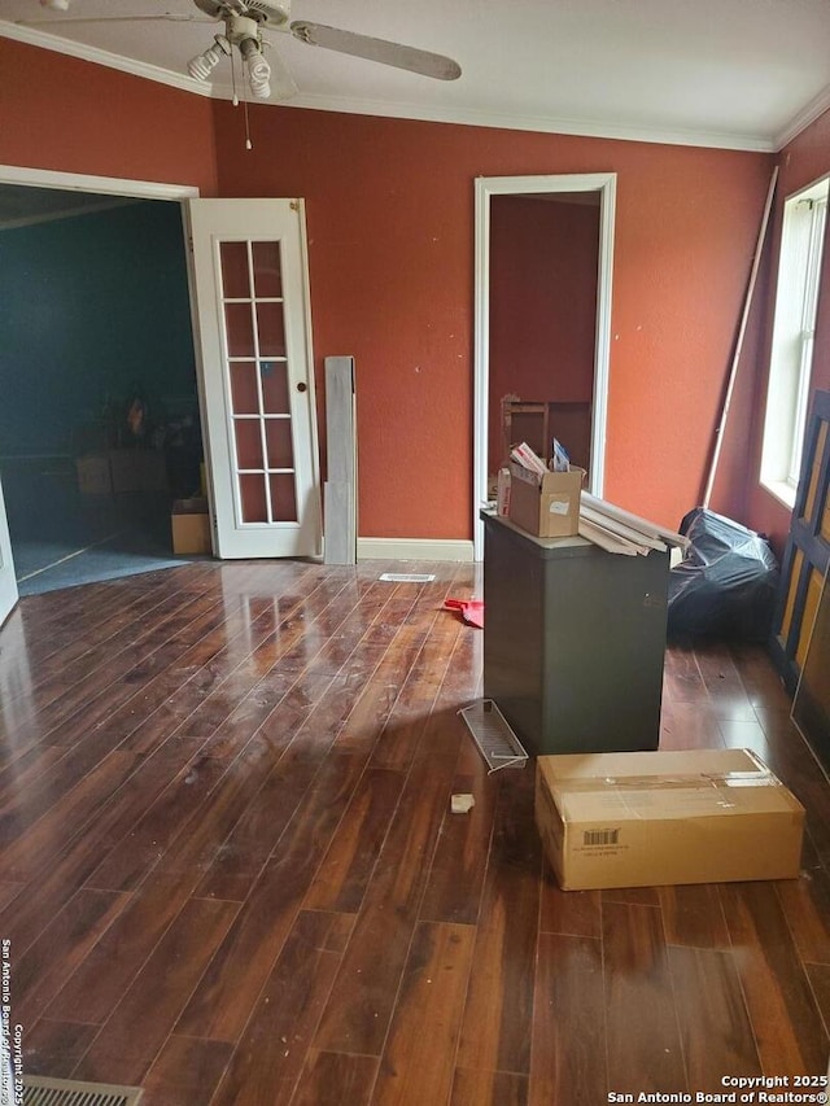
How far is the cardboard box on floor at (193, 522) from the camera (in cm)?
507.8
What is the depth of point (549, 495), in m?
2.285
